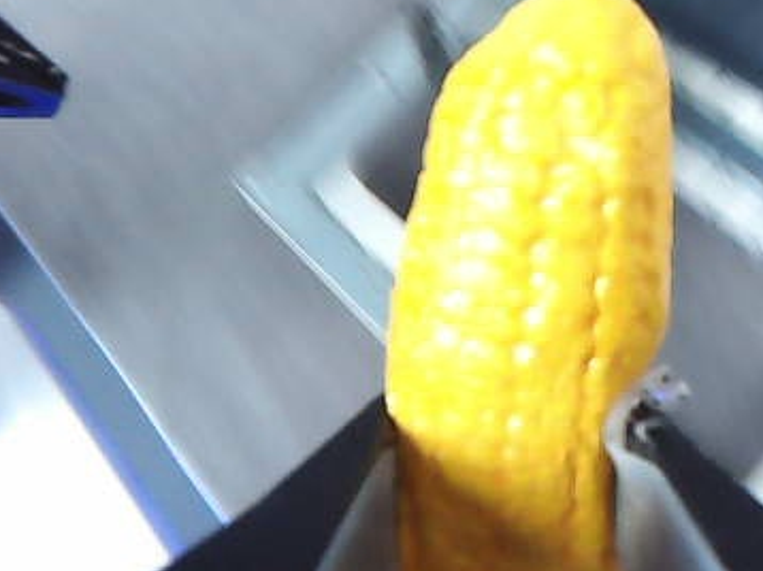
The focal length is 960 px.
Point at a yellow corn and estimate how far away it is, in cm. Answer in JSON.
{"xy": [536, 282], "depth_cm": 11.1}
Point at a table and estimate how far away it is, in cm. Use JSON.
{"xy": [135, 113], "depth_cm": 53.3}
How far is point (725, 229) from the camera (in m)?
0.426
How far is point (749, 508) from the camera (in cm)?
9.8
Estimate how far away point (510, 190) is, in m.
0.111
